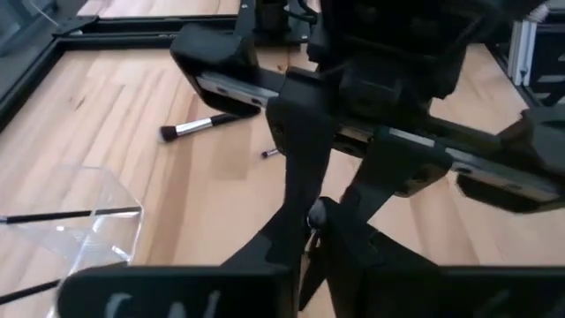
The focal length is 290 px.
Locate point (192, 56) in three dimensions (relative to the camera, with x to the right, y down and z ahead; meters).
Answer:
(-0.039, -0.045, 0.121)

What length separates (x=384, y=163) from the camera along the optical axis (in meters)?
0.108

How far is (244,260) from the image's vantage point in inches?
2.42

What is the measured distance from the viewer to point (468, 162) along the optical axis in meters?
0.116

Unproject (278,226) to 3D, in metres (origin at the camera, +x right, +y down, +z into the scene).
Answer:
(-0.002, 0.018, 0.079)

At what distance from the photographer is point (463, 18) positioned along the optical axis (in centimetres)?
8.2

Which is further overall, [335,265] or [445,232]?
[445,232]

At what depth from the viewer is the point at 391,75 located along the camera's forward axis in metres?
0.109

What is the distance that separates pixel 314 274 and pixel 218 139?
11.22 inches

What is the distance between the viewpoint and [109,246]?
0.287 meters

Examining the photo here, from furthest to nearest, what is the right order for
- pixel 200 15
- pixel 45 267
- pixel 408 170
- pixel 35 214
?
pixel 200 15 > pixel 35 214 > pixel 45 267 > pixel 408 170

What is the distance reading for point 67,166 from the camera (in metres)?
0.348

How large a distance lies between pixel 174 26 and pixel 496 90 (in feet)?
1.756

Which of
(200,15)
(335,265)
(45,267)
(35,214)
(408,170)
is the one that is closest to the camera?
(335,265)

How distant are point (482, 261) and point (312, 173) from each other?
0.841 ft

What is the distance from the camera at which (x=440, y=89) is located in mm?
110

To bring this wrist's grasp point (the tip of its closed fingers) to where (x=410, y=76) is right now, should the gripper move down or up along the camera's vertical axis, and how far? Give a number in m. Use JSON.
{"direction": "up", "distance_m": 0.052}

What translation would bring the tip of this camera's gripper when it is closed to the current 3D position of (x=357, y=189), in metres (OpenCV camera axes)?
(0.019, -0.008, 0.004)

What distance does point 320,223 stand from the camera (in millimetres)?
98

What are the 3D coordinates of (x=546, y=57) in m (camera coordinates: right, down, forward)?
(0.431, -0.170, 0.466)

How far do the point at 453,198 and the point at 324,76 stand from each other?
0.885ft

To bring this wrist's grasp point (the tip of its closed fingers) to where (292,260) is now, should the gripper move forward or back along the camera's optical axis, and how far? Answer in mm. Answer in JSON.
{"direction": "back", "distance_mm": 46}

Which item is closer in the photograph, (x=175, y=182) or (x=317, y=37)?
(x=317, y=37)

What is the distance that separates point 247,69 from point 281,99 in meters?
0.029

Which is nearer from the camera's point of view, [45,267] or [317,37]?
[317,37]

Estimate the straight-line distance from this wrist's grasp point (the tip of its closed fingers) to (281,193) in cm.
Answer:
21.2

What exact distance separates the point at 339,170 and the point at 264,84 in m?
0.221
